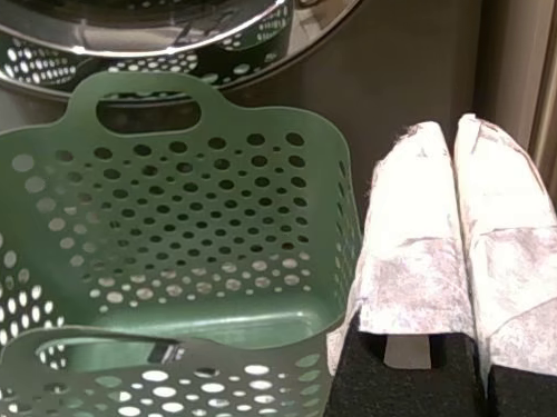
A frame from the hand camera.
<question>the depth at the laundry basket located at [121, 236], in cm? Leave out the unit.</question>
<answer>84.0</answer>
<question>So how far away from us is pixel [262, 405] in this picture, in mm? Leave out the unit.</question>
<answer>631</answer>
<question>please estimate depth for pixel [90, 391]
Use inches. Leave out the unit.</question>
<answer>23.0</answer>
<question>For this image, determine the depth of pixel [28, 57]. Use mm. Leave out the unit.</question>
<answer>711</answer>
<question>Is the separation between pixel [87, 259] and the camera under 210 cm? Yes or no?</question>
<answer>yes</answer>
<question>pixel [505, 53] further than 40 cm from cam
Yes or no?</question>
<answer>yes</answer>
